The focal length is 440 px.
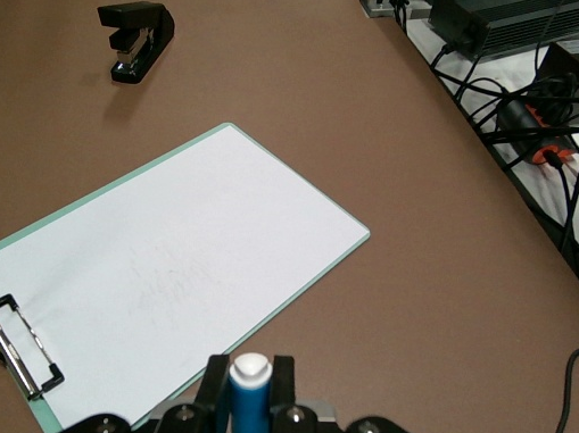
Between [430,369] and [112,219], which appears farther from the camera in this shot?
[112,219]

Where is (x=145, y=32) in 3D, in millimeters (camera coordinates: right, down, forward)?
(-189, -241, 575)

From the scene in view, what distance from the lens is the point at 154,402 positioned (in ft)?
1.029

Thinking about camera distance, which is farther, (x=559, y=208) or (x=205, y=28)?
(x=205, y=28)

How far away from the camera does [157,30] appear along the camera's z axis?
0.602 meters

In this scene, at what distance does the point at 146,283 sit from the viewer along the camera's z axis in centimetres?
37.6

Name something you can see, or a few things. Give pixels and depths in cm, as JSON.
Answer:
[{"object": "blue marker", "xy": [249, 427], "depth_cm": 14.8}]

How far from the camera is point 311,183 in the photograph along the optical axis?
0.467 metres

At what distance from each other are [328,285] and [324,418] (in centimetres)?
25.3

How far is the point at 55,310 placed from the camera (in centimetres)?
35.4

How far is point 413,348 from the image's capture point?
356mm

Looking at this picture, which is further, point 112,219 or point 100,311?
point 112,219

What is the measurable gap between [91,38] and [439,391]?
63.1cm

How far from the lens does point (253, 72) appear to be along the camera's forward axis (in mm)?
592

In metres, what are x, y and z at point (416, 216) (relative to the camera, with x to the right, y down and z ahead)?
(0.128, 0.000, 0.446)

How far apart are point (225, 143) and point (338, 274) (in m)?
0.204

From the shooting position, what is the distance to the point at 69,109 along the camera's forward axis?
523 millimetres

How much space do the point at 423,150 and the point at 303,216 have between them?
0.177 metres
